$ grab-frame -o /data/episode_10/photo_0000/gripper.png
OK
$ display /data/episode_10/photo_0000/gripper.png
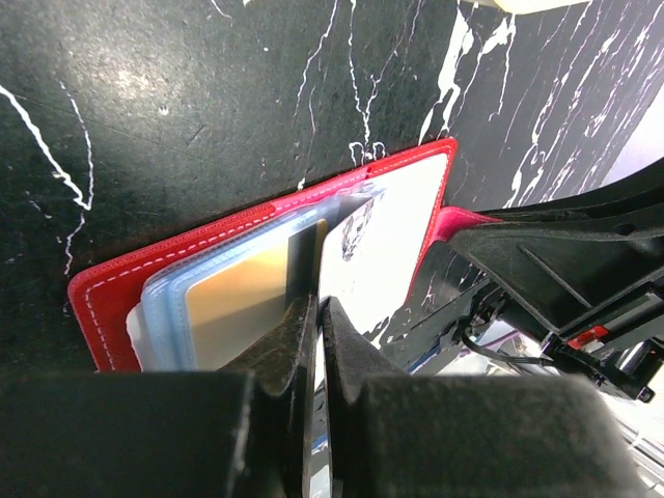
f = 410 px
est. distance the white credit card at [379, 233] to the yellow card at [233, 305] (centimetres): 6.6
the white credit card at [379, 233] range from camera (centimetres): 16.1
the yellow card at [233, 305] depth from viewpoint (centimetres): 12.4
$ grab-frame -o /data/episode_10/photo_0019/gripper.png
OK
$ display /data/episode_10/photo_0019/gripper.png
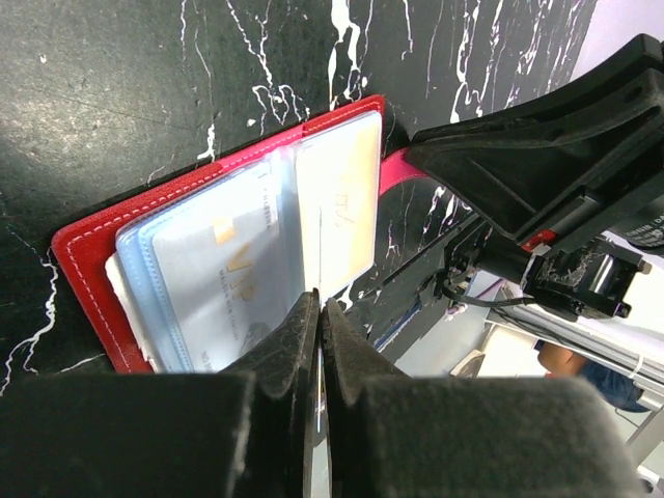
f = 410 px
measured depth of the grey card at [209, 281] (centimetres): 14.7
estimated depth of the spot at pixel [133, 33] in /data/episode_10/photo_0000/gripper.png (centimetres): 7.5
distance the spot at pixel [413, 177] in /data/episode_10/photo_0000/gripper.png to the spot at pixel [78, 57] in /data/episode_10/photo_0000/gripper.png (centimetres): 12.5
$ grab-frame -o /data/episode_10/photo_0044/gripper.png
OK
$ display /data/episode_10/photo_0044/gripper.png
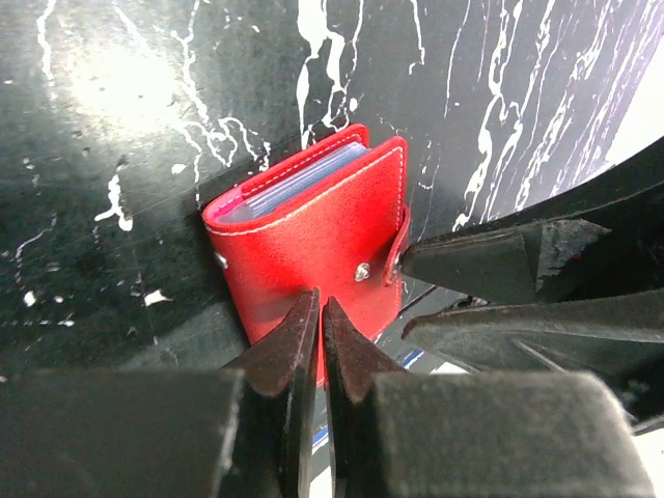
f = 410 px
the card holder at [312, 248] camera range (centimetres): 13.9
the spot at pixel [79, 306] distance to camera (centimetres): 11.2
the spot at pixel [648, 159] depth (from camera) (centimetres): 14.4
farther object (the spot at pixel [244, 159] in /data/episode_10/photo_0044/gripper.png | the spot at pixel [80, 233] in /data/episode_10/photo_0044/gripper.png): spot at pixel [244, 159] in /data/episode_10/photo_0044/gripper.png
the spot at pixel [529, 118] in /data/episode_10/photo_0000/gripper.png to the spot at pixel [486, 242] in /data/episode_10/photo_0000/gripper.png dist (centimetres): 8.6
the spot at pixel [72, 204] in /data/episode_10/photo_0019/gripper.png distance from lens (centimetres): 11.1
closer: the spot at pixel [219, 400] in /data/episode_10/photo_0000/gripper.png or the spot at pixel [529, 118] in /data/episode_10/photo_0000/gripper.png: spot at pixel [219, 400] in /data/episode_10/photo_0000/gripper.png
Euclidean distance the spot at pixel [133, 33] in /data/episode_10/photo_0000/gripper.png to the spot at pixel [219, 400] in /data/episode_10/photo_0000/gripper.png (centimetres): 7.3
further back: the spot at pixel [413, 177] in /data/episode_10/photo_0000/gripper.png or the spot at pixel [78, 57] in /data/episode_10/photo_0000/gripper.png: spot at pixel [413, 177] in /data/episode_10/photo_0000/gripper.png
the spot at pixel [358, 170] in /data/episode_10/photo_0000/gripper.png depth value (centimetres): 14.5
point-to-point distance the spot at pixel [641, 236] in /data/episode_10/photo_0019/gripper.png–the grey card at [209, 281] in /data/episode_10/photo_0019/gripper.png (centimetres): 21.4
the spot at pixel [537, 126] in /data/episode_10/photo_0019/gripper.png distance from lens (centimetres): 20.0
